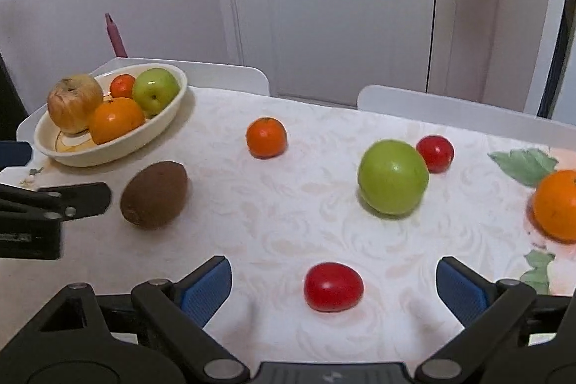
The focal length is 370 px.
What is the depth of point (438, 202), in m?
0.28
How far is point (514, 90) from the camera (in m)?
0.49
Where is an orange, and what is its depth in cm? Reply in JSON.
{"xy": [567, 201], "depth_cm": 23.0}
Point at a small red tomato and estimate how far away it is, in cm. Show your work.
Pixel: (332, 286)
Edge pixels: (304, 286), (363, 286)
Size in pixels = 363 - 304 = 59 px
Actual size ≈ 3.5 cm
Depth = focal length × actual size / size in pixels = 370 × 3.5 / 59 = 21.9 cm
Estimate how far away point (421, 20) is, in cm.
110.7
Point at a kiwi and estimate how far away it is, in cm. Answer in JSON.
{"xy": [153, 198], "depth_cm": 25.6}
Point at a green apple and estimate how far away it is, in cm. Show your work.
Pixel: (393, 174)
Edge pixels: (377, 211), (407, 143)
Size in pixels = √((407 - 377)² + (211 - 143)²) = 74 px
Actual size ≈ 5.2 cm
Depth = focal length × actual size / size in pixels = 370 × 5.2 / 74 = 26.0 cm
